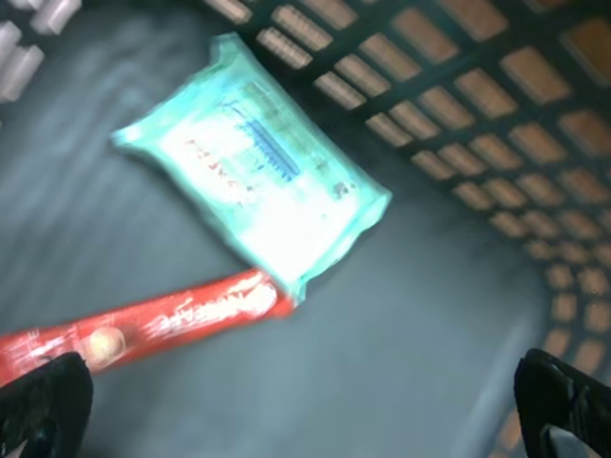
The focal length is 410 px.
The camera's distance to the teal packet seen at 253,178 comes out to 20.7 centimetres.
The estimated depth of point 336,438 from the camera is 26.7 centimetres.
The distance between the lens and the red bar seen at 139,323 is 21.4 centimetres.
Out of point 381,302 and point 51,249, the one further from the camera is point 381,302.
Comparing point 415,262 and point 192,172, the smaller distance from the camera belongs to point 192,172.
